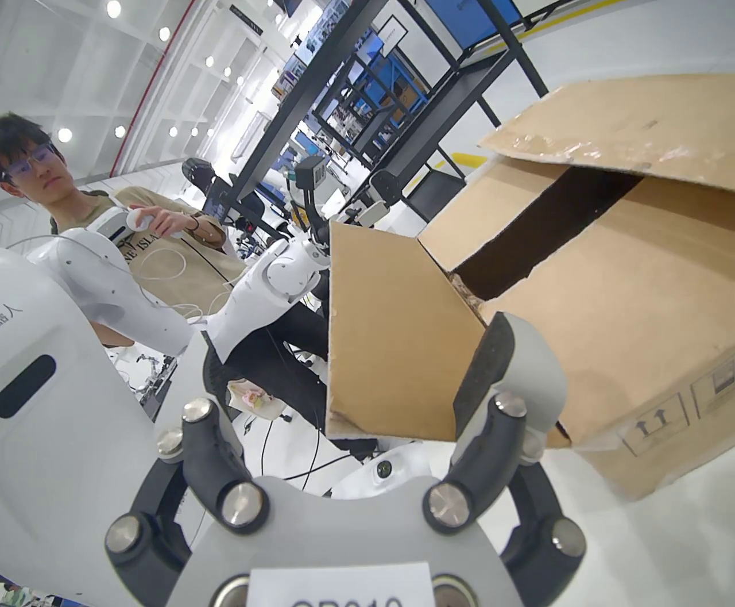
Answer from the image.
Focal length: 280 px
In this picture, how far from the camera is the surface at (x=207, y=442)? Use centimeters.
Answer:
6.9
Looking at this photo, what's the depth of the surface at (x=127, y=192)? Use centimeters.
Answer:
80.9
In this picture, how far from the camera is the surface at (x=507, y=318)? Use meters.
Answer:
0.091
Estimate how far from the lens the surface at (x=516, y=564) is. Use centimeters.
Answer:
6.1
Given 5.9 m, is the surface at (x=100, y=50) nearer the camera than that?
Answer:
yes
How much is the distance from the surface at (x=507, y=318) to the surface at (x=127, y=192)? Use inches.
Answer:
43.3
